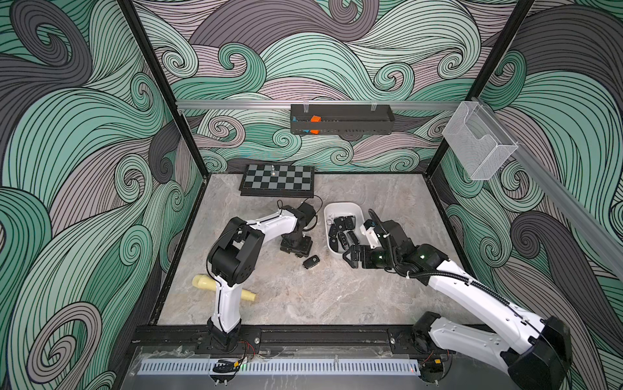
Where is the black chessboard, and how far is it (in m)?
(258, 180), 1.159 m
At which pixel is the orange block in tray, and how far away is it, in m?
(314, 118), 0.886 m
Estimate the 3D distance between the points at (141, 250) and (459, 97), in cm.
133.4
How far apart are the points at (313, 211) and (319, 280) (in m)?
0.266
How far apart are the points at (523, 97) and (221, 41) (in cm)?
100.4
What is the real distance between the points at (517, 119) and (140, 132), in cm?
124.5
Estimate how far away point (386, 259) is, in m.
0.630
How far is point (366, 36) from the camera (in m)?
0.803
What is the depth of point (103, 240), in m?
0.655
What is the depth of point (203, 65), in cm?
86.4
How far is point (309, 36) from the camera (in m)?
0.799
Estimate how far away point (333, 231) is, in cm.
99.9
